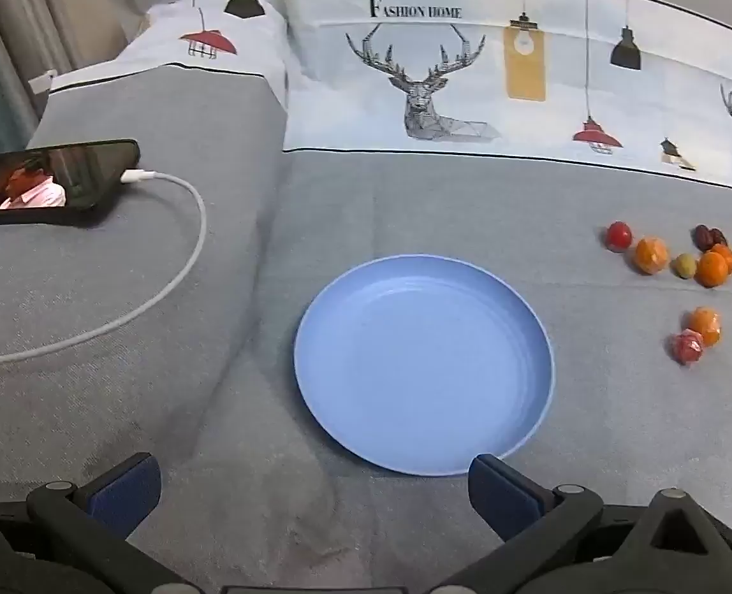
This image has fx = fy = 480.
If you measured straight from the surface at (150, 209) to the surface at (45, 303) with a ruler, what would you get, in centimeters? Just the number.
9.6

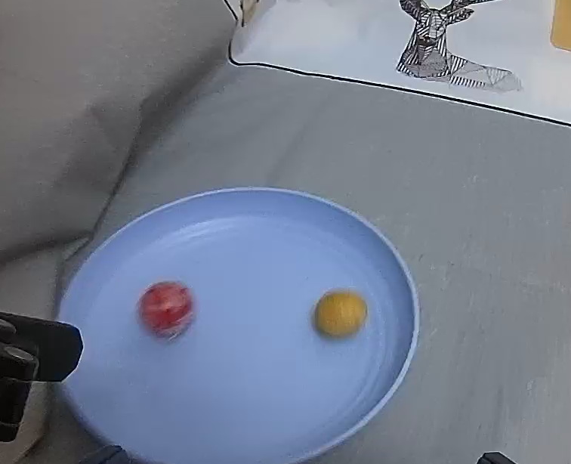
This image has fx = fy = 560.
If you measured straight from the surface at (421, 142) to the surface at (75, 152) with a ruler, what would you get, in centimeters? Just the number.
26.8

